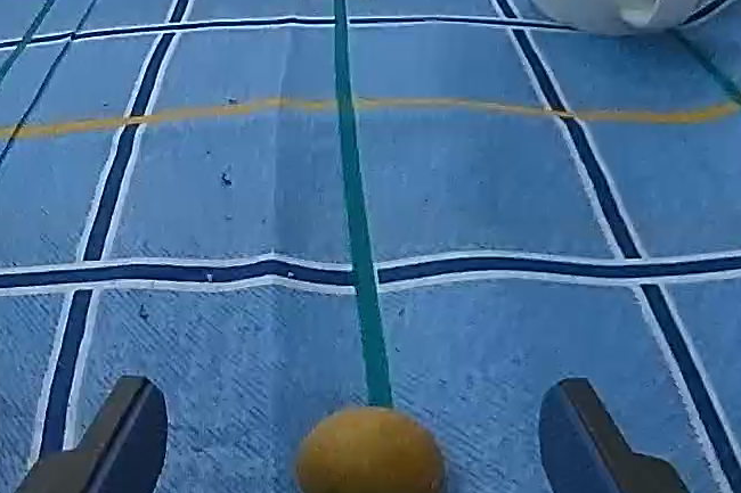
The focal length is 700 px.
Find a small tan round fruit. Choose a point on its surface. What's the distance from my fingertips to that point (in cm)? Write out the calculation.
Where the fingertips would meet: at (354, 399), depth ~ 12.9 cm
Small tan round fruit: at (369, 468), depth ~ 12.1 cm
Ahead = object depth - fingertip depth = 12.1 - 12.9 = -0.8 cm
Right of the fingertips ~ 0.3 cm
Down from the fingertips ~ 1.1 cm
Distance = sqrt(ahead**2 + right**2 + down**2) = sqrt((-0.8)**2 + 0.3**2 + 1.1**2) = 1.4 cm
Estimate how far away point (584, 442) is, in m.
0.092
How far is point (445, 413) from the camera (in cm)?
15.0
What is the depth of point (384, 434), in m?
0.125
